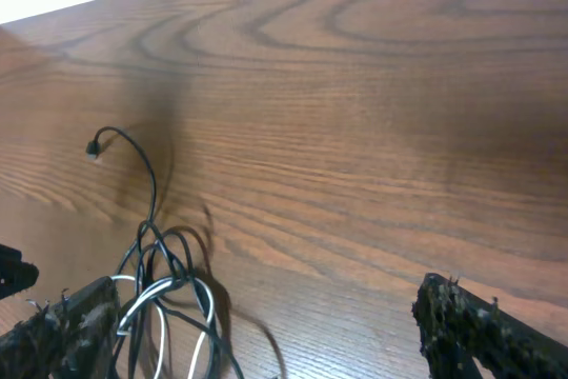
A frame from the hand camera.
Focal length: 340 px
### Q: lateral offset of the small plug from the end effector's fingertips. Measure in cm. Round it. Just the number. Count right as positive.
-22

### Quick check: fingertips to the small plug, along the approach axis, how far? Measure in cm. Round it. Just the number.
35

